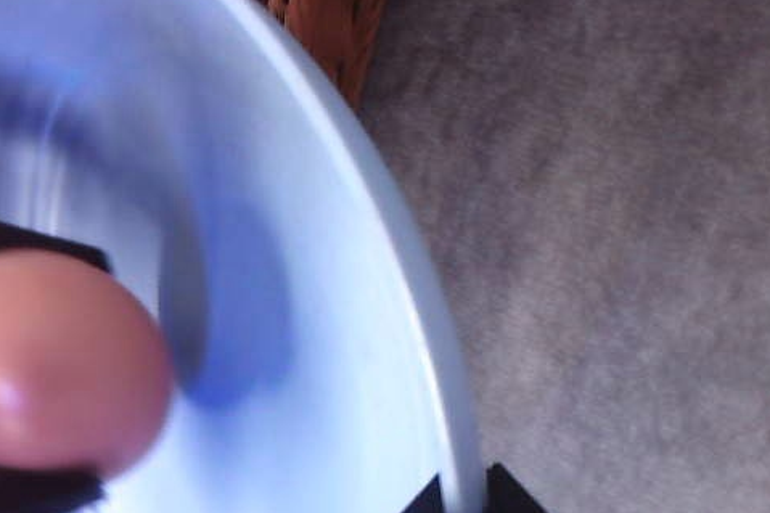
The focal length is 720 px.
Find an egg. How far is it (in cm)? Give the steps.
Position in the image: (58, 378)
Edge pixels: (57, 254), (57, 468)
Apparent span = 468 - 254 = 214 px
Real span ≈ 4.7 cm
Depth = focal length * real span / apparent span = 720 * 4.7 / 214 = 15.8 cm
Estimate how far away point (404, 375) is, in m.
0.14
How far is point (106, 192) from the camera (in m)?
0.19
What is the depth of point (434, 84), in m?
0.27
